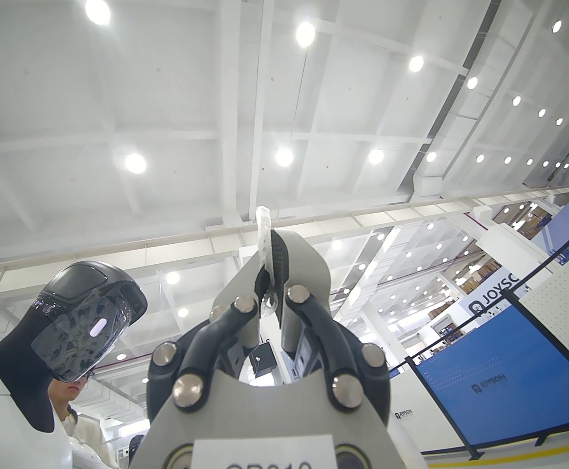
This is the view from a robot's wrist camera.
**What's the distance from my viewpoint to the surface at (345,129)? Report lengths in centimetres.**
450 cm

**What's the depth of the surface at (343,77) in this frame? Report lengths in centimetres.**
381 cm

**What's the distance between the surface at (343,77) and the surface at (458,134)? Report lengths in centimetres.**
357 cm

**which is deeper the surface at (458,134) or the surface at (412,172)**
The surface at (412,172)

